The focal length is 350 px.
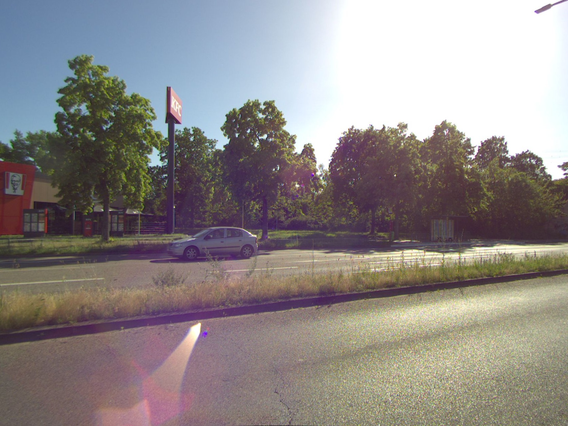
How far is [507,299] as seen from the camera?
6.78 m

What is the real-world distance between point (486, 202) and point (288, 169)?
33.6 meters

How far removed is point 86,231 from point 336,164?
28473 millimetres

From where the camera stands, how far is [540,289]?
8197 millimetres

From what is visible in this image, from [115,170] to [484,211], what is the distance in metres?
46.0

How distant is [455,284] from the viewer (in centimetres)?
844

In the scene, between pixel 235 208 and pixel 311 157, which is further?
pixel 235 208

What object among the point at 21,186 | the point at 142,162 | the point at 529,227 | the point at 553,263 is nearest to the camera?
the point at 553,263

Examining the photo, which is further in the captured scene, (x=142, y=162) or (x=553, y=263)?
(x=142, y=162)

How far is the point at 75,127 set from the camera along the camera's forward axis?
69.8 ft

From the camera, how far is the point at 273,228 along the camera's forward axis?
46811mm

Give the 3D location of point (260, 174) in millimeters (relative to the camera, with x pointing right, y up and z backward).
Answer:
(-1787, 2804, -26800)

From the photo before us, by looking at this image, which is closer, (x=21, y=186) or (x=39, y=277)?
(x=39, y=277)

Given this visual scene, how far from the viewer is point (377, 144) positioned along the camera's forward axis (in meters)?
38.3

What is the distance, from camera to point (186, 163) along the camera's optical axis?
49163 mm

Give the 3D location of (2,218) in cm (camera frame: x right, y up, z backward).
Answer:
(-2342, -42, -2883)

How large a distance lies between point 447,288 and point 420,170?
3667 centimetres

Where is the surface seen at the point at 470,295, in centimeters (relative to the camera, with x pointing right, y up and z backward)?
(387, -165, -730)

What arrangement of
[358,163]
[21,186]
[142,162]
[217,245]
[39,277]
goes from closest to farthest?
[39,277]
[217,245]
[142,162]
[21,186]
[358,163]

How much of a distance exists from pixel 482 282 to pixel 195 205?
49.3m

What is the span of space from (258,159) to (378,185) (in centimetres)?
1448

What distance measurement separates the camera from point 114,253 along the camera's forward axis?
17.0 metres

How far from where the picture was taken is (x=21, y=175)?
98.1ft
